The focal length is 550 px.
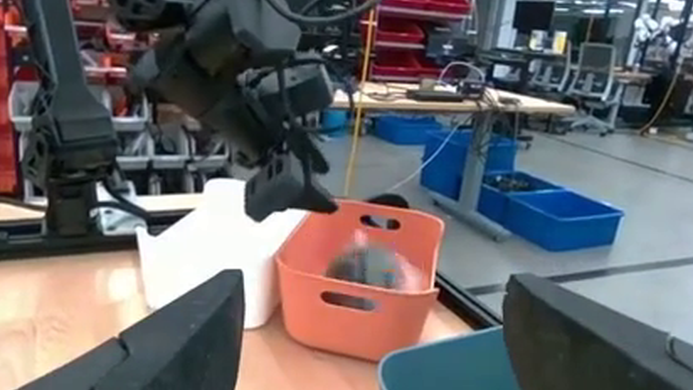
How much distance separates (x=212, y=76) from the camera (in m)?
0.426

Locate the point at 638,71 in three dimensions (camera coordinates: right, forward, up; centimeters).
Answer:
(299.4, 574.8, 127.4)

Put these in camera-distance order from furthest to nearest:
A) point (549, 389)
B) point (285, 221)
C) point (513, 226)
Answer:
1. point (513, 226)
2. point (285, 221)
3. point (549, 389)

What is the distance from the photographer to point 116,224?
63.2 centimetres

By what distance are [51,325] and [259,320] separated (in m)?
0.185

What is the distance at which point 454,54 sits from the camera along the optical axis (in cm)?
461.2

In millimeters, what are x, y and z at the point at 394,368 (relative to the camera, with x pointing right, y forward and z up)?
(30, 350, -112)

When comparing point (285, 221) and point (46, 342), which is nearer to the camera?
point (46, 342)

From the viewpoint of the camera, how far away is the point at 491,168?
3570 mm

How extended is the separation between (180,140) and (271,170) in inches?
74.32

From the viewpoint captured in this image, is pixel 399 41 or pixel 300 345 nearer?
pixel 300 345

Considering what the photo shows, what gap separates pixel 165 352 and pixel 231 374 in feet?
0.089

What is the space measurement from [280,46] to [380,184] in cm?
316.0

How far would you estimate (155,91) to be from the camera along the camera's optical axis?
1.430 ft

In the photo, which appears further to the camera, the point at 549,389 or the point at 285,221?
the point at 285,221

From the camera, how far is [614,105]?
19.319ft

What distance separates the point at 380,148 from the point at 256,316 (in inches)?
155.93

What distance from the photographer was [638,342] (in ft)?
0.246

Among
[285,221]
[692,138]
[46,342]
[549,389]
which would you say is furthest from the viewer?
[692,138]

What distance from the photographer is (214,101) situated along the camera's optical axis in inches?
17.43

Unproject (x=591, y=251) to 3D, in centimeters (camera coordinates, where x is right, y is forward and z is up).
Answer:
(135.1, 308.4, -31.3)

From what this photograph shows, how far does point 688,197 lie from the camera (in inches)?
172.85

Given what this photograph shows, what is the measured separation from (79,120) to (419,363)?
1.425ft
